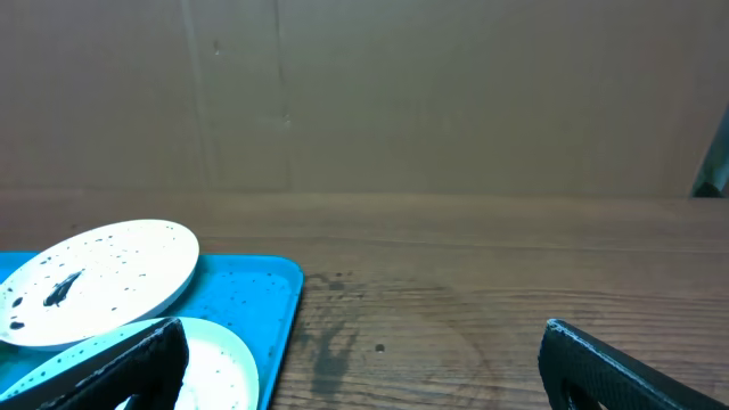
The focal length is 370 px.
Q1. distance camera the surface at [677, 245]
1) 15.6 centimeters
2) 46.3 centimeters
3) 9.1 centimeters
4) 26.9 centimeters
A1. 2

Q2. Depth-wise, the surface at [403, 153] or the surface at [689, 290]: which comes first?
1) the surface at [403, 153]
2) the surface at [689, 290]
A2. 2

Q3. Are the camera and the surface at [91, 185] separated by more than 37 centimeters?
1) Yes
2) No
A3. 1

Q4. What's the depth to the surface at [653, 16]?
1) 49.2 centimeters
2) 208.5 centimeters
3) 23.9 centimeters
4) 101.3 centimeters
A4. 1

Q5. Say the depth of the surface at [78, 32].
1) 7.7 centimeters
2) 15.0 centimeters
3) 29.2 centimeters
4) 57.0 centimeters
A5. 4

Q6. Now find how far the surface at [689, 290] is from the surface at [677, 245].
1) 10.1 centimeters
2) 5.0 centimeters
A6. 1

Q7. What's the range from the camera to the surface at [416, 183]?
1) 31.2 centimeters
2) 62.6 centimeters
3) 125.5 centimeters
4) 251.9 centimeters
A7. 2

